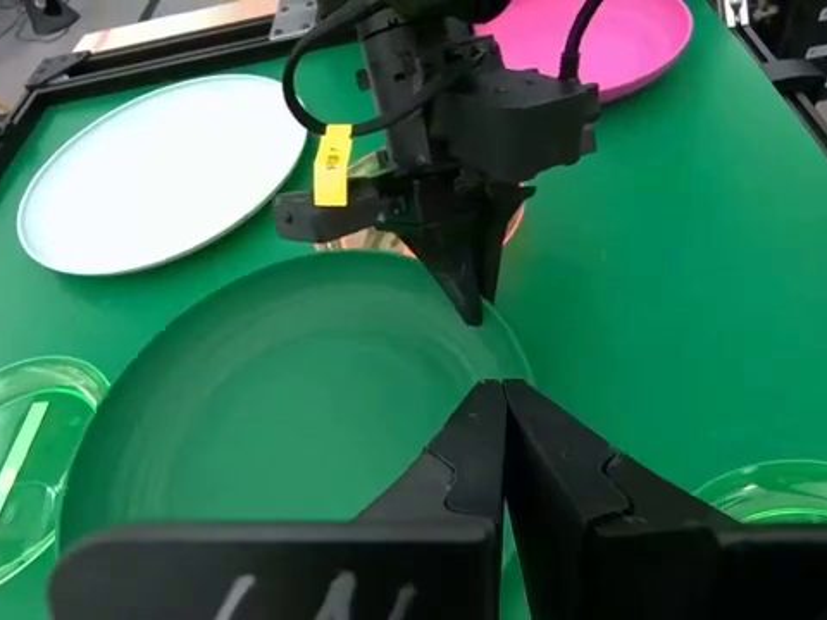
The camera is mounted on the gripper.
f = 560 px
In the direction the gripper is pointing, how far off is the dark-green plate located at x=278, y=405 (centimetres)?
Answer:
19.4
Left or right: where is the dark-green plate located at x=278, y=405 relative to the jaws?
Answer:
left
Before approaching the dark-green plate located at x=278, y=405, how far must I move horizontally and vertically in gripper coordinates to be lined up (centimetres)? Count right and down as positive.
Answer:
-10.9, 10.6
